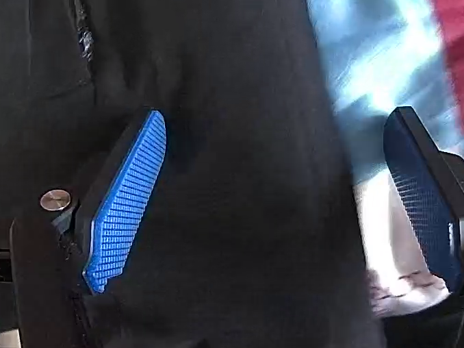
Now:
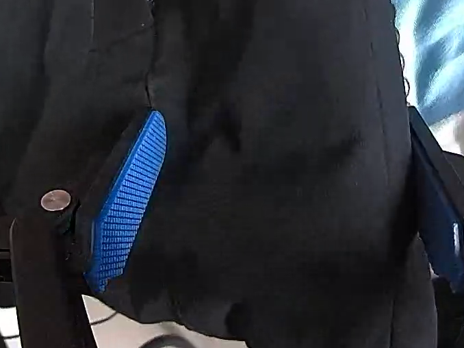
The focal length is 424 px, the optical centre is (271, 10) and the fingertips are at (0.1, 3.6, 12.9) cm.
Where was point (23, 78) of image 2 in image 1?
out of view
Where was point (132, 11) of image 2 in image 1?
[69, 66]
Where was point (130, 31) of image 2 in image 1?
[67, 86]
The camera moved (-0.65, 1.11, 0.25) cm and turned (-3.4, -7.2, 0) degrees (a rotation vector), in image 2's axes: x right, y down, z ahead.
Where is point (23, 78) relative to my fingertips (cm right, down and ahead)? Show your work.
Match in image 1: out of view, so can't triangulate
Estimated depth ~ 17.0 cm
Right of the camera ~ -11.5 cm
Down from the camera ~ 3.1 cm
From the fingertips = (right, down, depth) - fingertips = (-11.5, 3.1, 17.0) - (0.1, 3.6, 12.9) = (-11.6, -0.5, 4.1) cm
Between the fingers? no
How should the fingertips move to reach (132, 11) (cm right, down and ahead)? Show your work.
Match in image 1: (69, 66)
Lens distortion: too large to triangulate
Estimated depth ~ 14.2 cm
Right of the camera = (x - centre x) * depth / focal length = (132 - 271) * 14.2 / 424 = -4.7 cm
Down from the camera = (y - centre y) * depth / focal length = (11 - 10) * 14.2 / 424 = 0.0 cm
From the fingertips = (right, down, depth) - fingertips = (-4.7, 0.0, 14.2) - (0.1, 3.6, 12.9) = (-4.8, -3.6, 1.3) cm
Between the fingers? no
